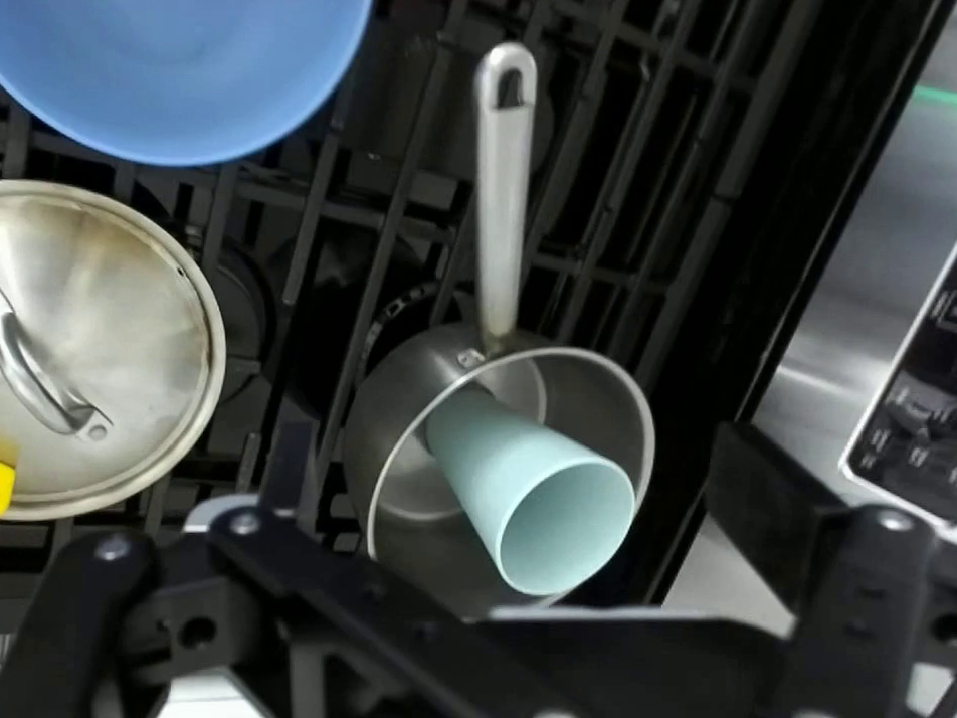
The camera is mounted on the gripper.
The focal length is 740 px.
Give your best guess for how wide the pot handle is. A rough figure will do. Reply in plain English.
Looks like 24 mm.
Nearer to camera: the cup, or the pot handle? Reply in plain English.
It's the pot handle.
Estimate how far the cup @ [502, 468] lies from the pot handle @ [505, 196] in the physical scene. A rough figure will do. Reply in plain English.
About 150 mm.
